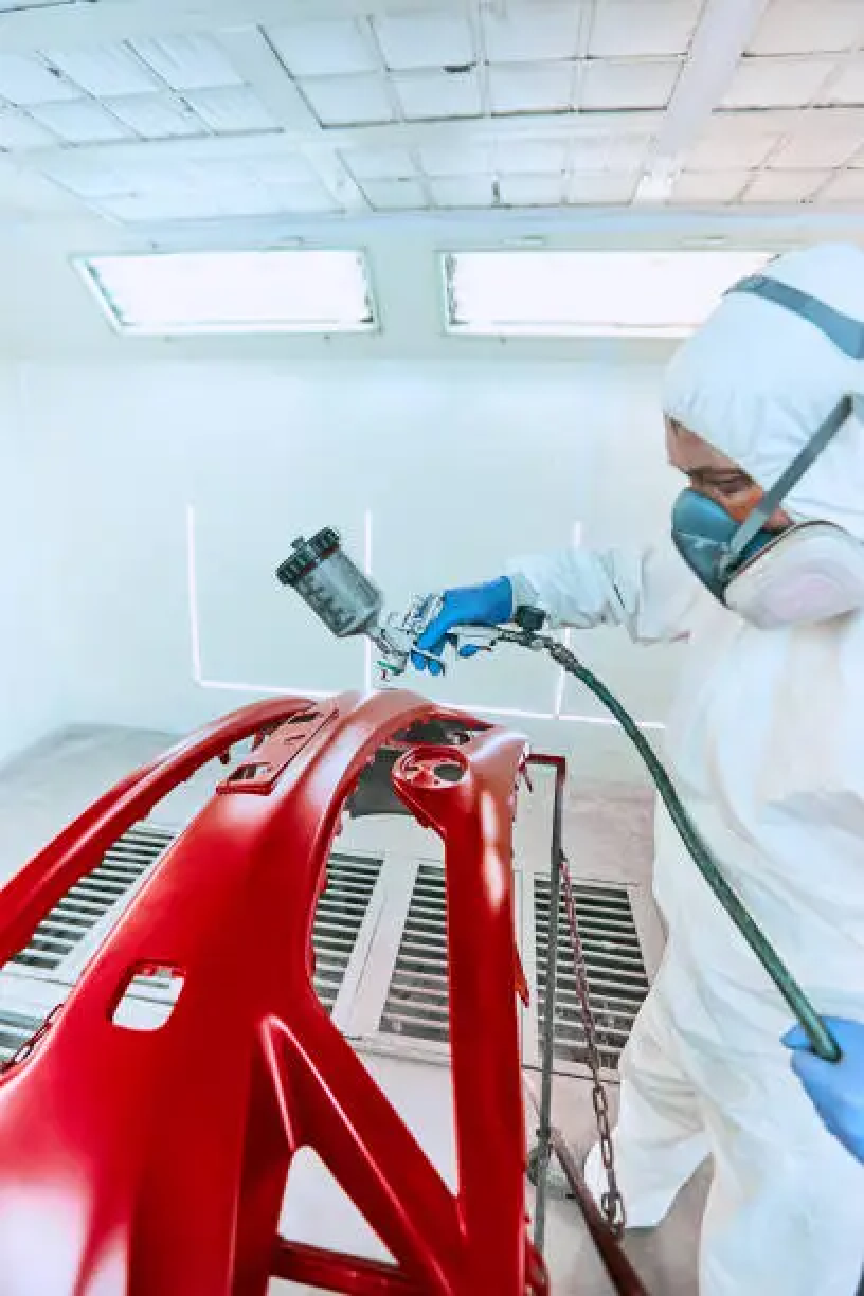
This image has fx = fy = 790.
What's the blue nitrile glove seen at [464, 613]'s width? 0.090 meters.
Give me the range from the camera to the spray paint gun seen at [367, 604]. 1.023 meters.
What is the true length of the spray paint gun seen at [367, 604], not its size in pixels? 0.288 meters.
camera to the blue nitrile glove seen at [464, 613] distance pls 1.067 meters.
